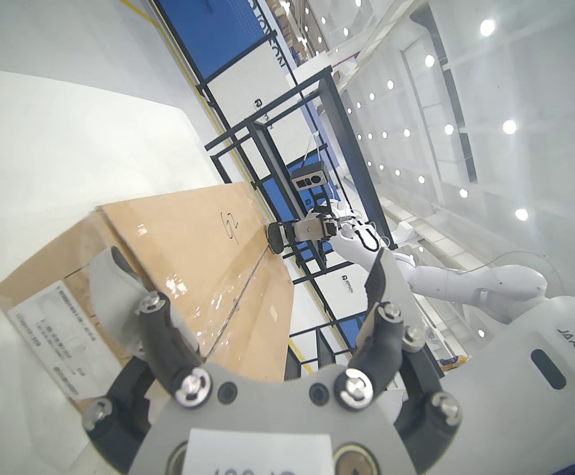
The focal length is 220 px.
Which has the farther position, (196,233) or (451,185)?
(451,185)

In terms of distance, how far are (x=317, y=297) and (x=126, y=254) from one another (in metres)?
4.029

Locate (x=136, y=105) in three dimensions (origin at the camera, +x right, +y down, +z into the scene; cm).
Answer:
(-30.4, -29.9, 45.2)

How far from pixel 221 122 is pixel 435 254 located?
5431 millimetres

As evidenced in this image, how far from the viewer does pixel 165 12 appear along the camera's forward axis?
2322mm

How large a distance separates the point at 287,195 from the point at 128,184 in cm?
71.2

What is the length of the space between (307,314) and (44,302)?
3242mm

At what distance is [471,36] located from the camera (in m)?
2.974

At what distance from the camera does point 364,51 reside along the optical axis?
417.4 centimetres

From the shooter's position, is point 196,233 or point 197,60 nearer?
point 196,233

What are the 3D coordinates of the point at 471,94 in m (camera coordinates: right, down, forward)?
(3.468, -2.590, 3.481)

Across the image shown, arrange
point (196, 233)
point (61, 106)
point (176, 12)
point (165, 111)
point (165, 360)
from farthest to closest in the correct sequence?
point (176, 12) → point (165, 111) → point (61, 106) → point (196, 233) → point (165, 360)

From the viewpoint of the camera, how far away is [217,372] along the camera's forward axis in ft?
0.199

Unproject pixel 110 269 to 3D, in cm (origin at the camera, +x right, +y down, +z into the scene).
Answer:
(-6.7, 1.2, 8.6)

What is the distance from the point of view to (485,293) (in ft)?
1.611

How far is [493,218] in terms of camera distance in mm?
4003

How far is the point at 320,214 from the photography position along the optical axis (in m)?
0.389

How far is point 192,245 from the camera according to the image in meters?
0.180

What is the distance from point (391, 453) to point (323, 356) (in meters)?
1.871

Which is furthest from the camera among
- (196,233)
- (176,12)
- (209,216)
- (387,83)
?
(387,83)

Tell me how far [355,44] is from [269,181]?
3.729 metres

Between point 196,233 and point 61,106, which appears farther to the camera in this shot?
point 61,106

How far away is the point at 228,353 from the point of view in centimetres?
17.0
